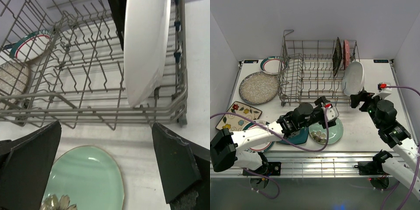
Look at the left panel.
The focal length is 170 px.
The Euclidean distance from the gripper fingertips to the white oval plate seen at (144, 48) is 0.078 m.
